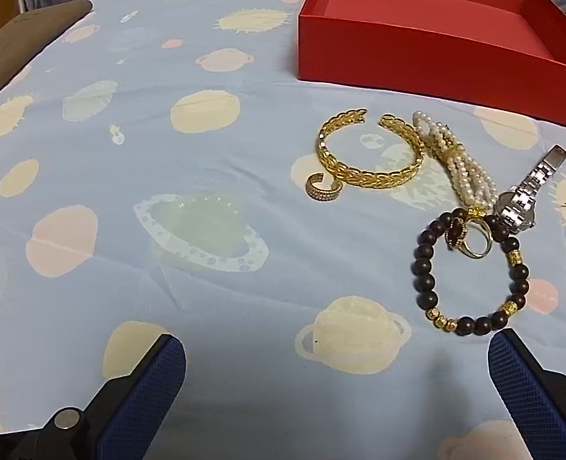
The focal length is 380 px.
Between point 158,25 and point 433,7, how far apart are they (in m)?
0.28

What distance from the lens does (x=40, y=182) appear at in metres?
0.20

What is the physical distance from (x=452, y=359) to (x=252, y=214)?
0.364ft

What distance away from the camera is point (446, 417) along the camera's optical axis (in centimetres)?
12.1

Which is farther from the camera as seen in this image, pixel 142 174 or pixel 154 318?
pixel 142 174

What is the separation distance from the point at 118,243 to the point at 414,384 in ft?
0.48

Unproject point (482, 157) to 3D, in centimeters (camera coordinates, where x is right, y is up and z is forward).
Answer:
(11.7, 4.4, 19.9)

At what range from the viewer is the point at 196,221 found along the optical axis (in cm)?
18.0

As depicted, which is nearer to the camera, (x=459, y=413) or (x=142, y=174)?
(x=459, y=413)

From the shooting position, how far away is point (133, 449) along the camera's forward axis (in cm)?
7.6

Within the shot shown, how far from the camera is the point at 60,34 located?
338mm

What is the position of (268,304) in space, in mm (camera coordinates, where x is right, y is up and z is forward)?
(-6, -30, 154)

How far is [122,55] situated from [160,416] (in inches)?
11.68

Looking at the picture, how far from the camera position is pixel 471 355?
0.442 feet

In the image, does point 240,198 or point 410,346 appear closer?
point 410,346

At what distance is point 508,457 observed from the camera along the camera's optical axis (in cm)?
10.8

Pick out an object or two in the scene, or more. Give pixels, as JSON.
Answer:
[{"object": "pearl bracelet", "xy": [459, 161]}, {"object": "dark bead bracelet", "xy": [466, 274]}, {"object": "gold bangle", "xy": [368, 148]}, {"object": "empty red box", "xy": [434, 29]}, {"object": "dark book", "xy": [2, 61]}]

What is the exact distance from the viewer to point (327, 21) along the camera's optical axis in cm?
20.6
